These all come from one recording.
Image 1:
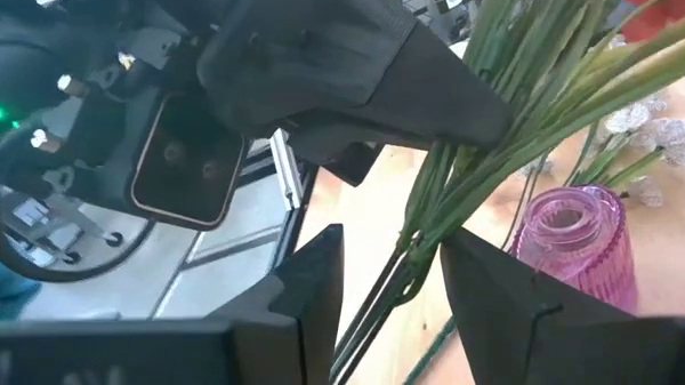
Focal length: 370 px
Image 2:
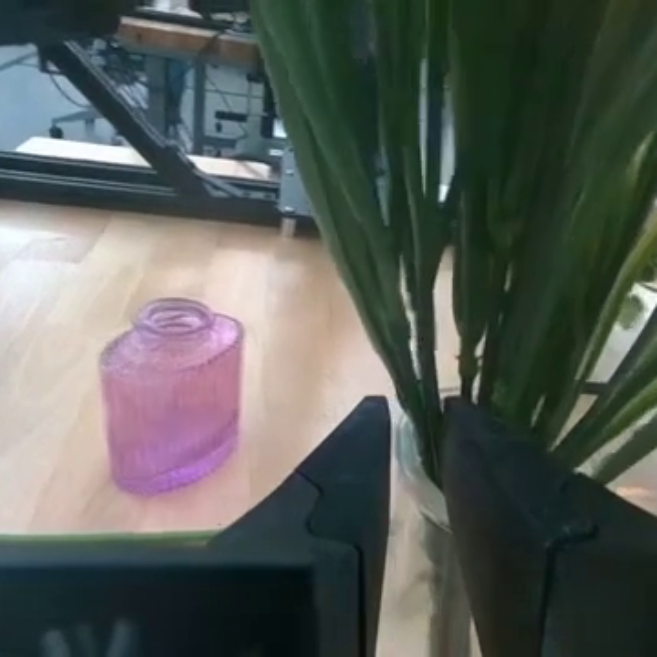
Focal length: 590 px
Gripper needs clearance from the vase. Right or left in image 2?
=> right
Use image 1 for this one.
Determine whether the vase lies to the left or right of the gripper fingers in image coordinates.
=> right
